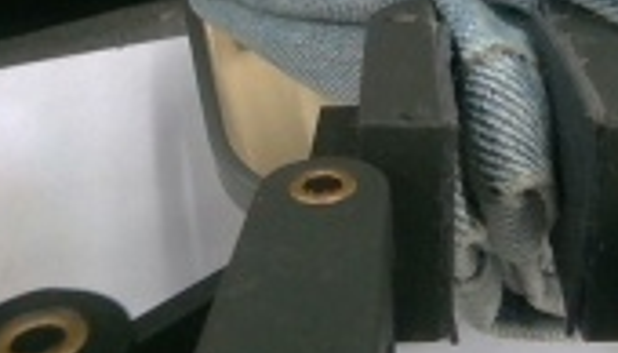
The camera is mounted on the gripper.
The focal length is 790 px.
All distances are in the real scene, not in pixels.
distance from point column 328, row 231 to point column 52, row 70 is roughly 34 centimetres
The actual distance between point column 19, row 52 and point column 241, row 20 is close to 112 centimetres.
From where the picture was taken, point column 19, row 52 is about 117 centimetres away.
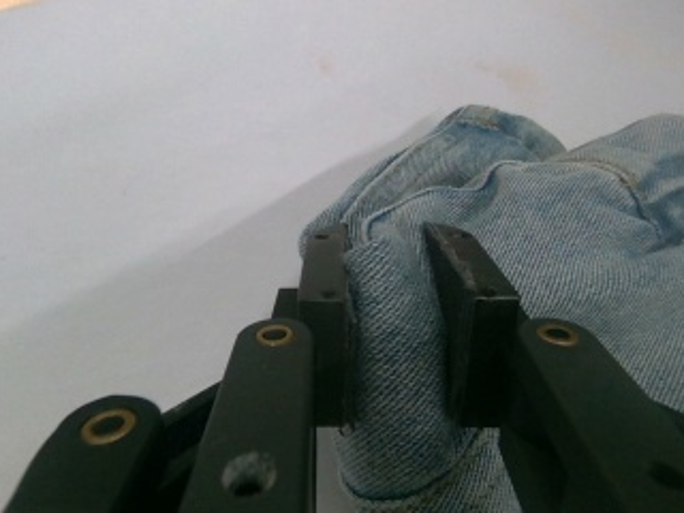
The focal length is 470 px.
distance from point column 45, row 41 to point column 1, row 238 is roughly 8 centimetres
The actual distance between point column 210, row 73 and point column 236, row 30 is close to 3 centimetres.
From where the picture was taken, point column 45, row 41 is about 17 centimetres away.
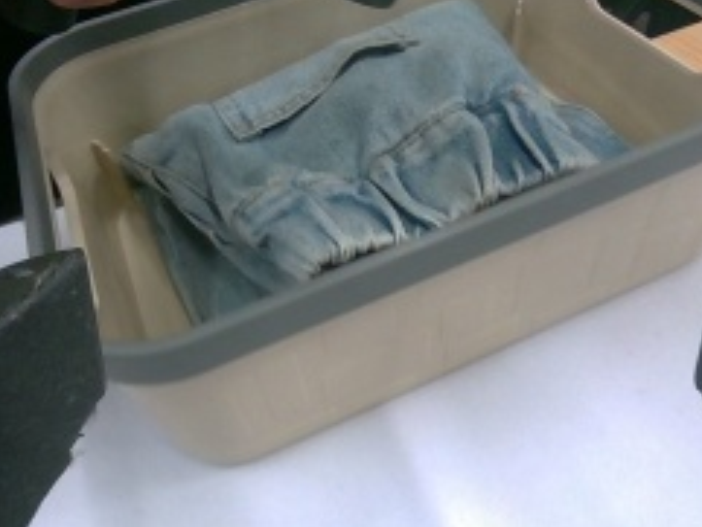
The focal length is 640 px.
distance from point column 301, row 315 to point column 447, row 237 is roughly 4 centimetres
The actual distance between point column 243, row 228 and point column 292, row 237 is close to 2 centimetres.
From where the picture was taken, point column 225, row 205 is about 24 centimetres away.
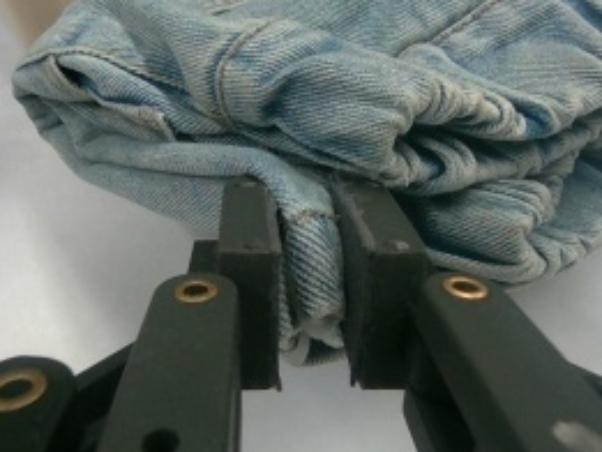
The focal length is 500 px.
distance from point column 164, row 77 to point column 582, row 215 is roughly 13 centimetres
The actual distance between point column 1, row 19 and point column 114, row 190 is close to 37 centimetres.
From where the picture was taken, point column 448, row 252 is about 12 centimetres away.
